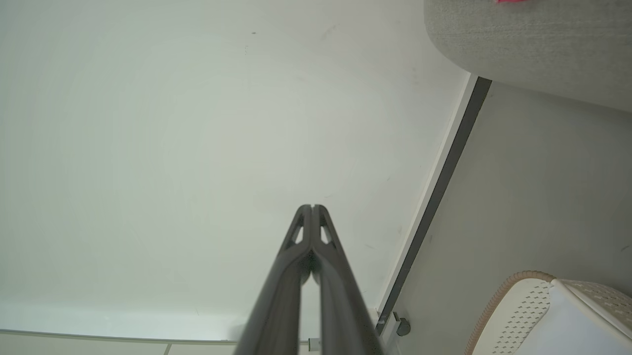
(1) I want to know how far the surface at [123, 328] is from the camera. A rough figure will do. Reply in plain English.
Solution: That's 1040 mm.
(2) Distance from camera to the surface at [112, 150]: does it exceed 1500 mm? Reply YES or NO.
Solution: NO.
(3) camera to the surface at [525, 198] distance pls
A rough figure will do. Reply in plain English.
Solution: Looks like 497 mm.
